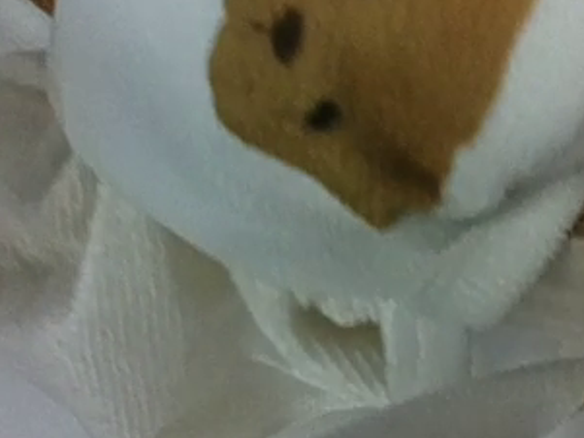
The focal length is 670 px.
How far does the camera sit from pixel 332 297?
0.299 feet

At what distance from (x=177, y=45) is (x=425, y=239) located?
3.8 centimetres

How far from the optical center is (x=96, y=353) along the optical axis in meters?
0.114

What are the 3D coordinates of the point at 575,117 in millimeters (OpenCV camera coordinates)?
(28, -10, 62)

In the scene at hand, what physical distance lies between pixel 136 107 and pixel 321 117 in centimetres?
2.9

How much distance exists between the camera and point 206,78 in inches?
2.91

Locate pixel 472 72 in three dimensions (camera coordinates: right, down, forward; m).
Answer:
(0.017, -0.014, 0.062)

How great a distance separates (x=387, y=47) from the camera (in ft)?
0.206

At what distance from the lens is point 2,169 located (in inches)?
5.39

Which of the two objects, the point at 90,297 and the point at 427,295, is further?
the point at 90,297

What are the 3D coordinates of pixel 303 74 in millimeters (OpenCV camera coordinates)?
(1, -15, 67)

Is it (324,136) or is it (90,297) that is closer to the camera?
(324,136)

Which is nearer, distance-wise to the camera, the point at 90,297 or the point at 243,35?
the point at 243,35

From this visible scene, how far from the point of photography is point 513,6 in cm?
5.9

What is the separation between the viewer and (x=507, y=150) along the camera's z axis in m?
0.067

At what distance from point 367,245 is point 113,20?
44 millimetres

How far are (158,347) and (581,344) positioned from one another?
7.8 cm

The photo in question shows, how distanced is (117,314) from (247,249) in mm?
37

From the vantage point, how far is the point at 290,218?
0.079m

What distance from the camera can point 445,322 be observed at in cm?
9.0
